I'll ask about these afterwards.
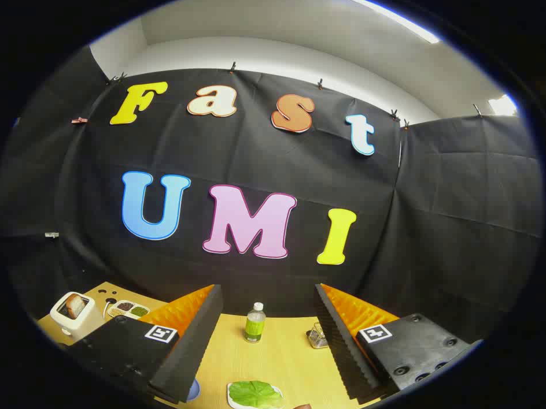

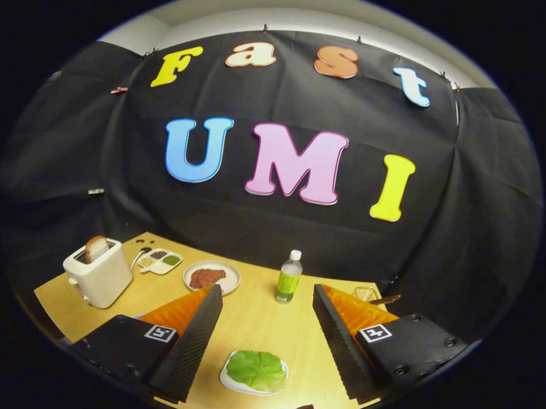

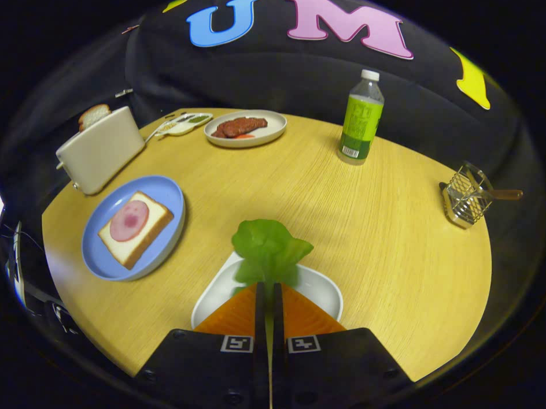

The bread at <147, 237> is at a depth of 21.3 cm.
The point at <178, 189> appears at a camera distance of 25.5 cm.
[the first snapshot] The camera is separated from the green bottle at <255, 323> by 33.4 cm.
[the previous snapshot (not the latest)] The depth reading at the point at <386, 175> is 50.0 cm.
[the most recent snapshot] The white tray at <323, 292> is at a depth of 16.6 cm.
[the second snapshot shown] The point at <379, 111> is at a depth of 45.1 cm.
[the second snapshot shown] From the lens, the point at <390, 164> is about 48.8 cm away.
